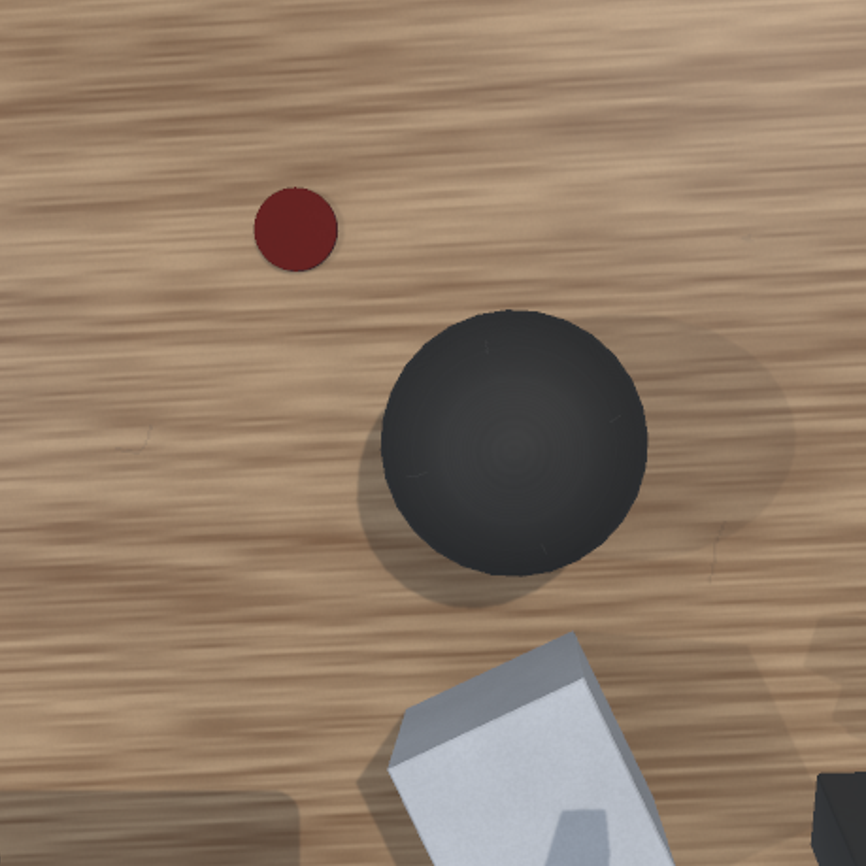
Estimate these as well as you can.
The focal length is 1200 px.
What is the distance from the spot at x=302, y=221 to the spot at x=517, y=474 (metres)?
0.092
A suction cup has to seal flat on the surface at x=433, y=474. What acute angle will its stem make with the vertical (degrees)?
36
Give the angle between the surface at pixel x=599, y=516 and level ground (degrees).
52
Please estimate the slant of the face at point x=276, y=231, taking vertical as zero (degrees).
90
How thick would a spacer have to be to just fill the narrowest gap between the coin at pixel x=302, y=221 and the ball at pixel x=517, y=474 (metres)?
0.038
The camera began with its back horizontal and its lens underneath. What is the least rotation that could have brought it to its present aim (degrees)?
5
